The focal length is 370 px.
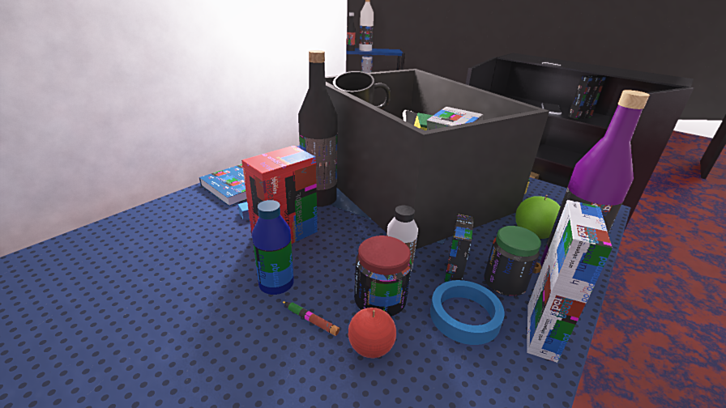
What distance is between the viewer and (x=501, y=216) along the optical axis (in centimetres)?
77.6

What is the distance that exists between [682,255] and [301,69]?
2344mm

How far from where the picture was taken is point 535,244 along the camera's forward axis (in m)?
0.544

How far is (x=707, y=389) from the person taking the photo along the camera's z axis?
54.84 inches

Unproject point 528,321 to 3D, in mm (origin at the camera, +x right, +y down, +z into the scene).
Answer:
(236, 168, 531)

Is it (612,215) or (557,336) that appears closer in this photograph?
(557,336)

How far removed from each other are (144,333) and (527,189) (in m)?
0.821

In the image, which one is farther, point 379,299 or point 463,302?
point 463,302

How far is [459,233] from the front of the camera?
1.863 ft

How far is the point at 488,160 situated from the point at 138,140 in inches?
27.44

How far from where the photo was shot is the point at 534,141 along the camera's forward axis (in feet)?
2.338

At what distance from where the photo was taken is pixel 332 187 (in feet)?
2.560

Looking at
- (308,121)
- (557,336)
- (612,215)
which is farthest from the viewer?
(308,121)

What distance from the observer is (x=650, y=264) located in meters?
2.029

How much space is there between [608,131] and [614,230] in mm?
329

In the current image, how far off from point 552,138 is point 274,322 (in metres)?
1.744

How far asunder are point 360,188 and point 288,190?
0.615ft

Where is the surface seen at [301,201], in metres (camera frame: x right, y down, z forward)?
(-0.106, -0.004, 0.650)

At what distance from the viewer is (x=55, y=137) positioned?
65.9 centimetres

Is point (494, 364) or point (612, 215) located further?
point (612, 215)

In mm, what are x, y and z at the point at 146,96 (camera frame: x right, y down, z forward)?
(-438, -217, 755)

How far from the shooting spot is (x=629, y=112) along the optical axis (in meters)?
0.496

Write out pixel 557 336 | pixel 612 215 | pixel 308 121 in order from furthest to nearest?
pixel 308 121, pixel 612 215, pixel 557 336
